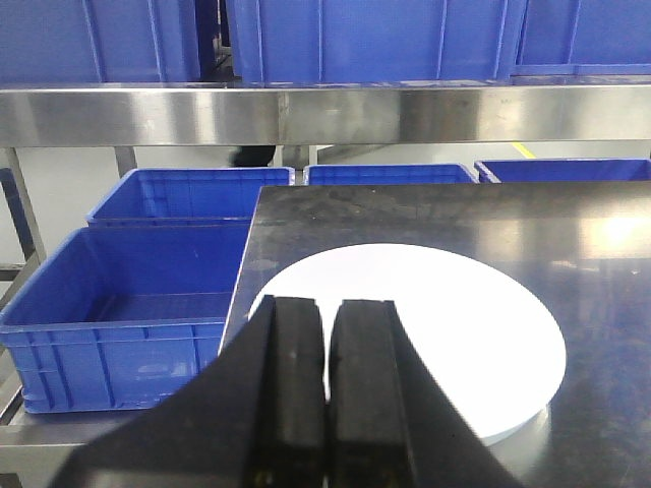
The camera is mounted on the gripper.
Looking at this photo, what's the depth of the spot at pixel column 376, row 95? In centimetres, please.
Approx. 50.2 centimetres
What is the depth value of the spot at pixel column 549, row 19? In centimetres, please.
Approx. 62.3 centimetres
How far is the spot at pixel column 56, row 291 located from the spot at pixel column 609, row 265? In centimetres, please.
Approx. 82.5 centimetres
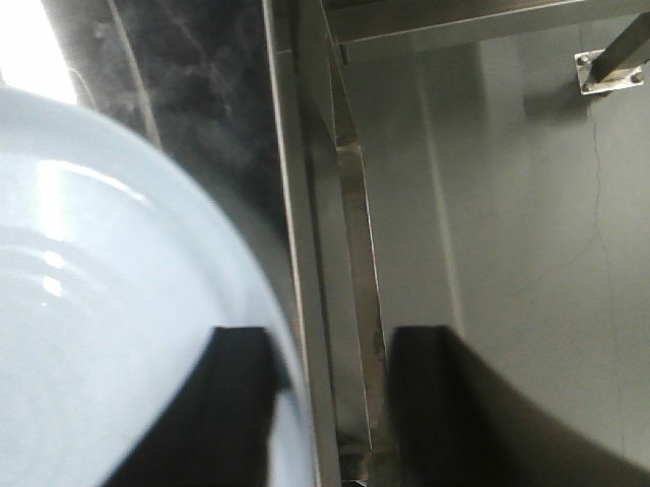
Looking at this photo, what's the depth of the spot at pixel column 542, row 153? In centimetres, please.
Approx. 89.0 centimetres
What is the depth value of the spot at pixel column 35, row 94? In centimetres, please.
Approx. 14.6 centimetres
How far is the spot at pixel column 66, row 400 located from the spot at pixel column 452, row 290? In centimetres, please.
Approx. 80.9 centimetres
